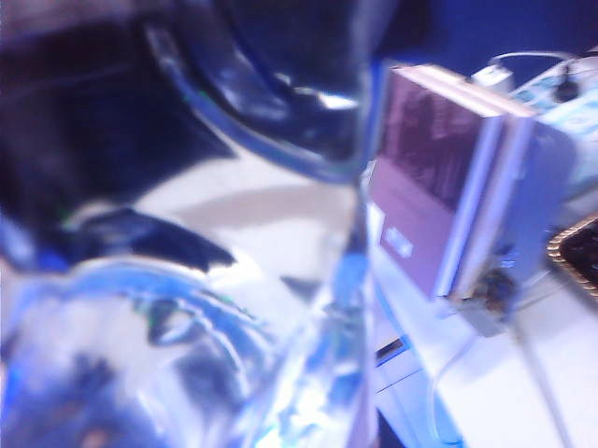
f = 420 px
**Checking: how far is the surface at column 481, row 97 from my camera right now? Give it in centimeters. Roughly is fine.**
Maybe 38 centimeters.

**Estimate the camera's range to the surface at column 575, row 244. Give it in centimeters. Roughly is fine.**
It's roughly 52 centimeters from the lens.

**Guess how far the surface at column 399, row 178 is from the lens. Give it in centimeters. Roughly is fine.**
It's about 50 centimeters away.

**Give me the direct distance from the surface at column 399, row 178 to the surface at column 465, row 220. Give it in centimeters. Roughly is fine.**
Close to 11 centimeters.

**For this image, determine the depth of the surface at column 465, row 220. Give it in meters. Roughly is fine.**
Around 0.41 meters.

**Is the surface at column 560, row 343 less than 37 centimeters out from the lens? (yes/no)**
No.

